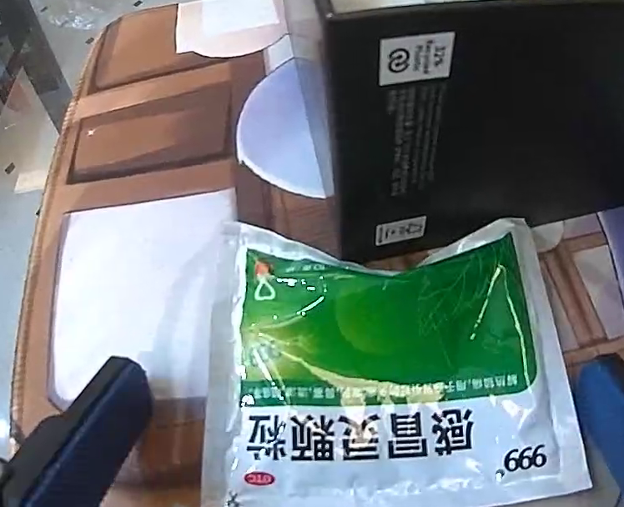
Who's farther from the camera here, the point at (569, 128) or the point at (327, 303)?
Of the point at (569, 128) and the point at (327, 303), the one with the larger depth is the point at (327, 303).
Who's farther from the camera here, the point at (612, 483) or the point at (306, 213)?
Of the point at (612, 483) and the point at (306, 213), the one with the larger depth is the point at (306, 213).
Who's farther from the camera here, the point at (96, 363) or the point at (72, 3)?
Of the point at (96, 363) and the point at (72, 3), the one with the larger depth is the point at (72, 3).
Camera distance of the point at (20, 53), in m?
The depth at the point at (20, 53) is 0.217 m.
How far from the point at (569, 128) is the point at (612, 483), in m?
Measured in 3D, the distance from the point at (612, 483) to the point at (569, 128) is 0.084 m.
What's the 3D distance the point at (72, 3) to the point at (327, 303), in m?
distance from the point at (72, 3) to the point at (327, 303) is roughly 0.229 m
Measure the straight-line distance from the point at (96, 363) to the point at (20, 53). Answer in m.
Going straight from the point at (96, 363) to the point at (20, 53) covers 0.183 m.
